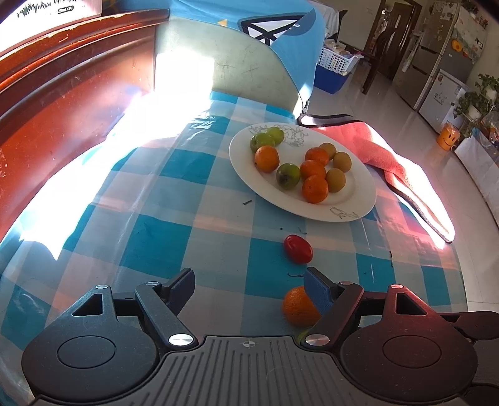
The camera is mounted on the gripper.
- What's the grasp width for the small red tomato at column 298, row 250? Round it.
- About 2 centimeters.
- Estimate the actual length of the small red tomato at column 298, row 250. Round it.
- About 3 centimeters.
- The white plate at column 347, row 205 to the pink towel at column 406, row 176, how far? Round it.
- About 15 centimeters.
